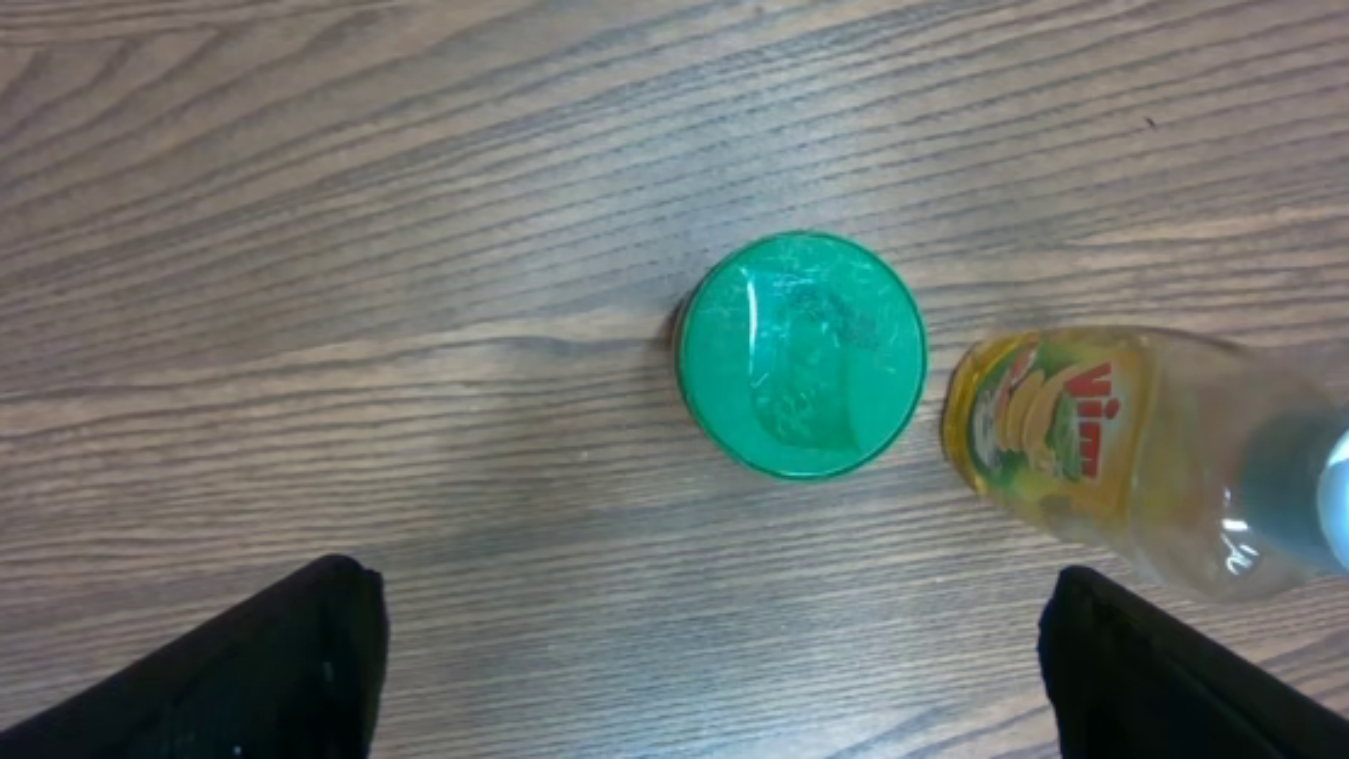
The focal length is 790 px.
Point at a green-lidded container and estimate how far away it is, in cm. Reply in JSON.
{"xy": [797, 343], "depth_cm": 20.5}
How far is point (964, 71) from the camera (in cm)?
29.5
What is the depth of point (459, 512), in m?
0.281
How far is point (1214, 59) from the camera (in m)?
0.301
